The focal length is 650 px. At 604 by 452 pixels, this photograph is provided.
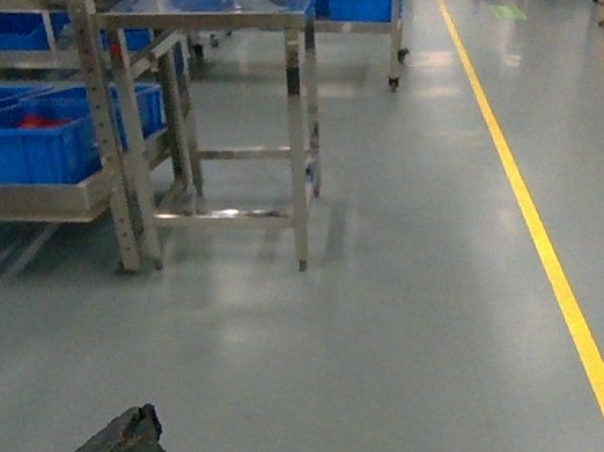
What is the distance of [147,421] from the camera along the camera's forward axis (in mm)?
96

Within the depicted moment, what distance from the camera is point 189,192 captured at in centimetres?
264.8

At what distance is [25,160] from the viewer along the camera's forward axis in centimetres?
182.0

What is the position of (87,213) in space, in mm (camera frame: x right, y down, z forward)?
(-583, -30, 1852)

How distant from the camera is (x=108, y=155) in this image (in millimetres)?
1910

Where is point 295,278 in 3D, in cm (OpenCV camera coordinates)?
(-1.7, 16.6, 203.8)

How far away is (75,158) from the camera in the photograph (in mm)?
1876

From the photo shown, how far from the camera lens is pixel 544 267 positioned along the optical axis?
6.673ft

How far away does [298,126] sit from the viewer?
1845 millimetres

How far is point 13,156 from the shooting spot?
5.970 feet
